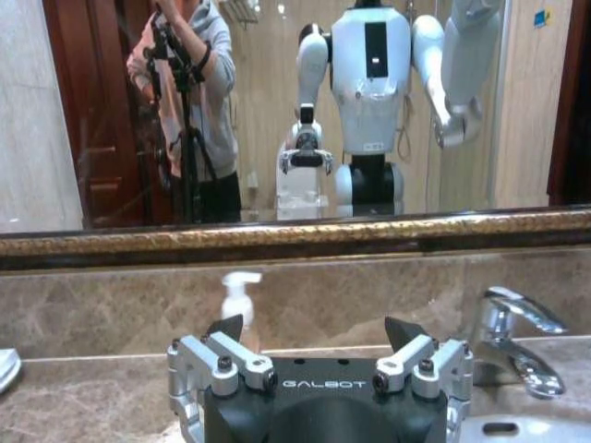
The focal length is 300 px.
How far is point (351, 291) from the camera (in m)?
0.400
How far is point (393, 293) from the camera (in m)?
0.399
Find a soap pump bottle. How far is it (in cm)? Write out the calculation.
Pixel: (236, 304)
Edge pixels: (222, 312), (253, 312)
Apparent size = 253 - 222 = 31 px
Real size ~ 3.4 cm
Distance = focal length * real size / apparent size = 300 * 3.4 / 31 = 32.9 cm
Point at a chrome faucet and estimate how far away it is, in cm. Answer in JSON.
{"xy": [503, 364], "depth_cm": 31.3}
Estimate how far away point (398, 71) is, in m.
0.804
